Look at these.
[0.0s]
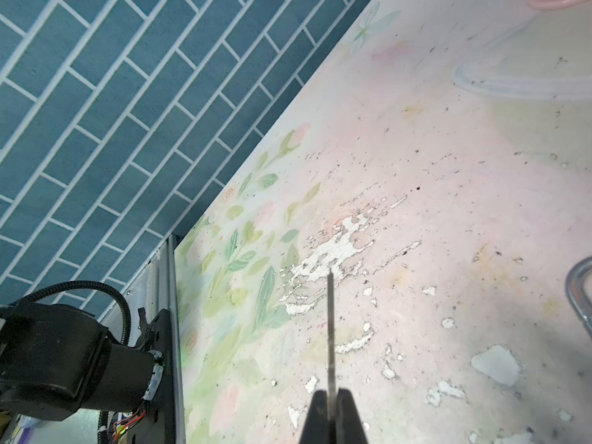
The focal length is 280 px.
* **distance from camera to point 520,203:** 16.4 cm
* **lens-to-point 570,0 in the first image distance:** 21.0 cm
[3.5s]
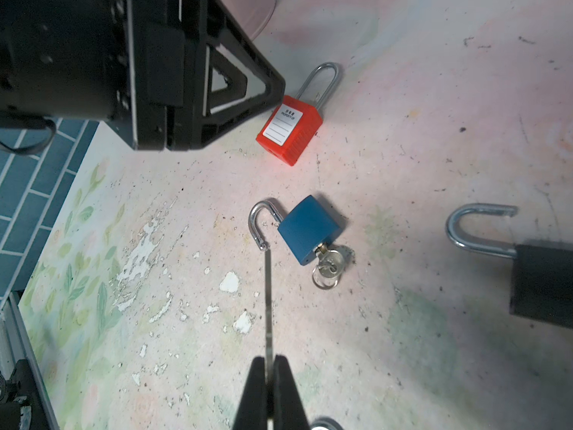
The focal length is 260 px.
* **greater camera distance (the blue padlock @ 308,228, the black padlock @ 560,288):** the blue padlock
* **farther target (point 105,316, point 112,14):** point 105,316
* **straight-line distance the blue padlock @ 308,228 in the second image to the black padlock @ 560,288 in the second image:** 12.5 cm
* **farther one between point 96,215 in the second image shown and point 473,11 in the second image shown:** point 96,215 in the second image shown
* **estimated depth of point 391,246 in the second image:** 17.1 cm
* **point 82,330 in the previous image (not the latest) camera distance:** 30.1 cm
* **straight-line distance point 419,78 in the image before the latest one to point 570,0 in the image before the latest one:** 12.4 cm
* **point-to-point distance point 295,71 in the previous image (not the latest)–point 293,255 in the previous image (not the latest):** 41.1 cm
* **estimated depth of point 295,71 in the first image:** 57.3 cm
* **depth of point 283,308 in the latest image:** 19.4 cm
